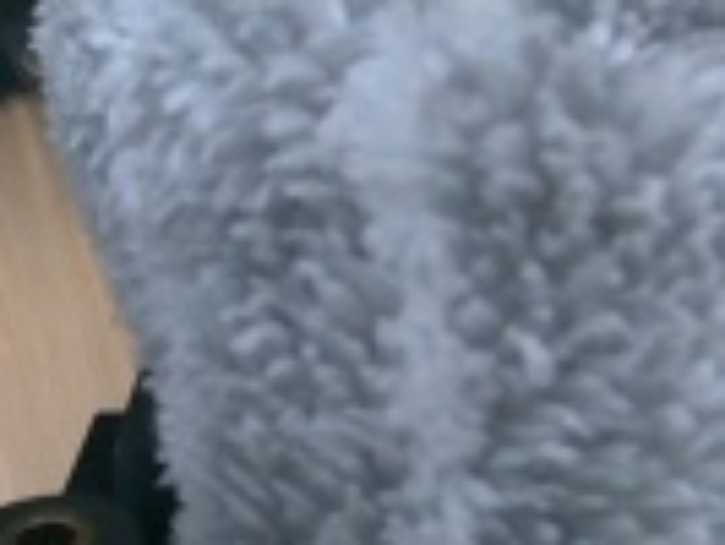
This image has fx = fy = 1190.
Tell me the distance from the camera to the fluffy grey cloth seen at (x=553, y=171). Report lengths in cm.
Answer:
~6.5 cm
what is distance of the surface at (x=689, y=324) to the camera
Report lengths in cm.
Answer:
~6.7 cm
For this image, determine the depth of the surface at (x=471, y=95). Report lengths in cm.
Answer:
~6.6 cm
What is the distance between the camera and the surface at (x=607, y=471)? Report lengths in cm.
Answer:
~6.8 cm
